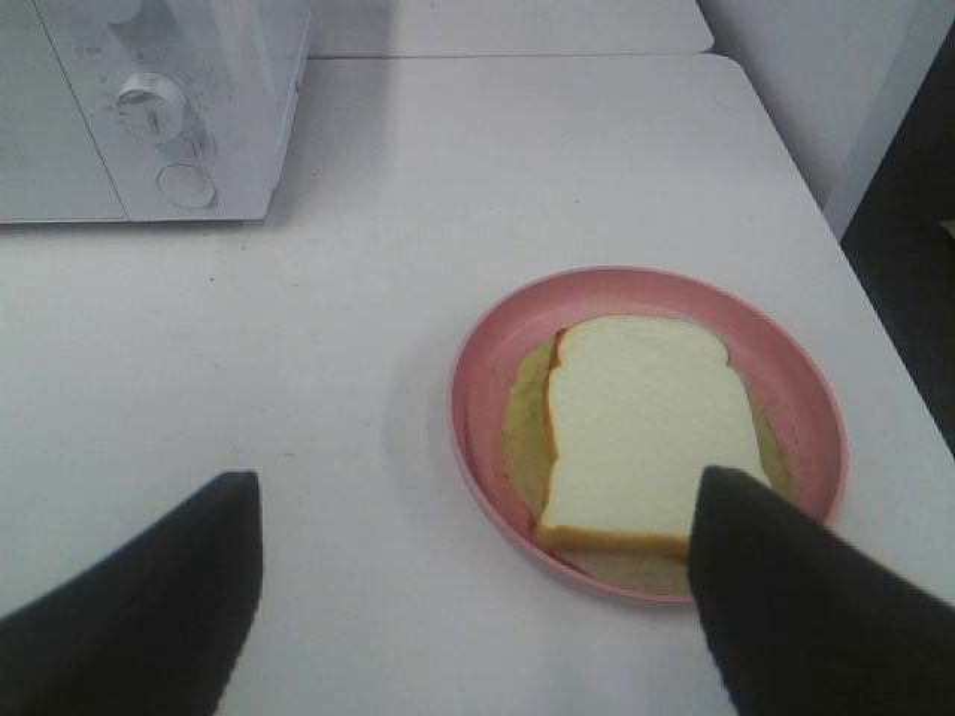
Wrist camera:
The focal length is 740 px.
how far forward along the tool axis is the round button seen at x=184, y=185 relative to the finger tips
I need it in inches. Approximately 16 in.
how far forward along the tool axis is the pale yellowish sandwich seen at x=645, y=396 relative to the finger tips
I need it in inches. Approximately 9 in.
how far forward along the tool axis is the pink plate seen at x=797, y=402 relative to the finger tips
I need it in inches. Approximately 10 in.
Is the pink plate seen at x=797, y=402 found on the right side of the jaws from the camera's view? Yes
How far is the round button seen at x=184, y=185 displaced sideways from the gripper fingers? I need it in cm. Roughly 18 cm to the left.
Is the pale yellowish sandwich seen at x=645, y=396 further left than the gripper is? No
